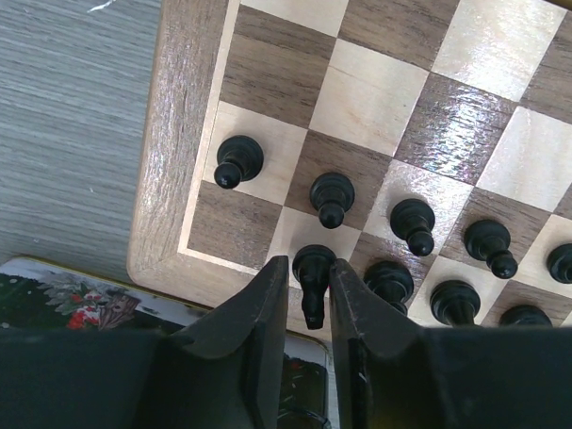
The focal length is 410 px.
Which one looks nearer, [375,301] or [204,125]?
[375,301]

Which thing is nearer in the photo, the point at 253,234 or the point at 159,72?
the point at 159,72

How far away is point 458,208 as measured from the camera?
0.141 m

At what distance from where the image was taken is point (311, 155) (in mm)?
140

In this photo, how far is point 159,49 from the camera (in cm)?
13.2

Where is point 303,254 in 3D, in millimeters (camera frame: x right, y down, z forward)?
(7, 15, 153)

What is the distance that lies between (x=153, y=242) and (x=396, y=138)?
0.099m

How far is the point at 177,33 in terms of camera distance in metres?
0.129

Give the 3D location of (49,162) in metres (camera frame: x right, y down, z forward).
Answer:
(-0.102, -0.022, 0.182)

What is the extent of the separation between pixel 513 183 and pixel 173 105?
0.118 meters

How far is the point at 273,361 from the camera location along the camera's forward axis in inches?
4.01

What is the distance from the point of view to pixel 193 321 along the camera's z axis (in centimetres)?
19.6

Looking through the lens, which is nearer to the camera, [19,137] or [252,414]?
[252,414]

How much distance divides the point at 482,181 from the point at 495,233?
0.061 ft

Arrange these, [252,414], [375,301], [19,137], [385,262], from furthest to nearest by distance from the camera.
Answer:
[19,137]
[385,262]
[375,301]
[252,414]

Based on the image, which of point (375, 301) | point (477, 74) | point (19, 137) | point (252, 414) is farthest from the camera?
point (19, 137)

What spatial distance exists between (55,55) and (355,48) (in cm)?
11.7

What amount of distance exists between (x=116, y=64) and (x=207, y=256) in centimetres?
8.2

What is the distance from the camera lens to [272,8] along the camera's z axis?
4.80 inches

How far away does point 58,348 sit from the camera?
34 millimetres

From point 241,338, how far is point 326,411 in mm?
117

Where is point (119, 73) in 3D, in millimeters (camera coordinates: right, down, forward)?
(-64, -55, 163)

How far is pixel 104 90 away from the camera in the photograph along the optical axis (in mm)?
166
